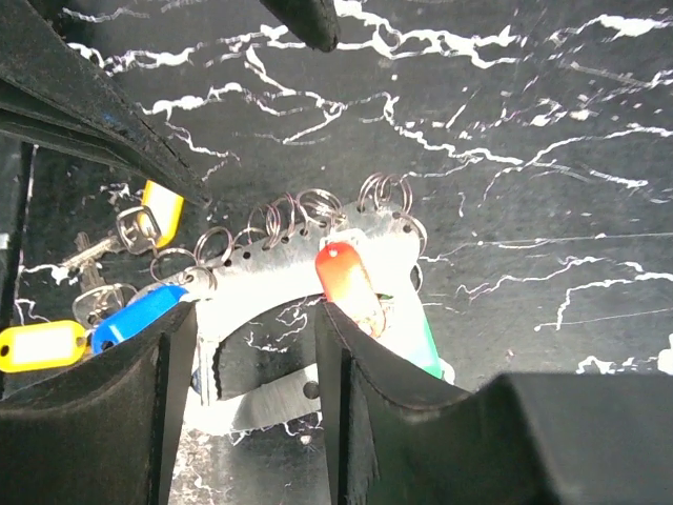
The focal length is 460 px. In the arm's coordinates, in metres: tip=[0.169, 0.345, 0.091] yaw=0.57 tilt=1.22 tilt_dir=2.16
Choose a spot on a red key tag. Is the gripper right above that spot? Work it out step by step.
Red key tag: at (343, 274)
Going straight down, the gripper lands at: (269, 346)
Offset right in the image ≈ 0.036 m
Offset up in the image ≈ 0.030 m
Image right, in the arm's axes = (cos(yaw), sin(yaw)) = (cos(0.57), sin(0.57)) = (0.842, 0.540)
Image up, in the arm's axes = (-sin(yaw), cos(yaw)) = (-0.540, 0.842)
Move = offset right · image right + offset up · image up = 0.036 · (0.842, 0.540) + 0.030 · (-0.540, 0.842) = (0.014, 0.045) m
New position = tip + move = (0.169, 0.345) + (0.014, 0.045) = (0.183, 0.390) m
Length of the move = √(0.014² + 0.045²) = 0.047 m
Lined up (within 0.02 m)? 0.047 ≥ 0.02, so no
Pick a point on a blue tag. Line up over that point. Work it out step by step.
Blue tag: at (129, 321)
Going straight down, the gripper lands at: (269, 346)
Offset right in the image ≈ -0.061 m
Offset up in the image ≈ 0.009 m
Image right, in the arm's axes = (cos(yaw), sin(yaw)) = (cos(0.57), sin(0.57)) = (0.842, 0.540)
Image up, in the arm's axes = (-sin(yaw), cos(yaw)) = (-0.540, 0.842)
Move = offset right · image right + offset up · image up = -0.061 · (0.842, 0.540) + 0.009 · (-0.540, 0.842) = (-0.056, -0.025) m
New position = tip + move = (0.169, 0.345) + (-0.056, -0.025) = (0.113, 0.320) m
Length of the move = √((-0.056)² + (-0.025)²) = 0.061 m
Lined up to begin with (within 0.02 m)? 0.061 ≥ 0.02, so no
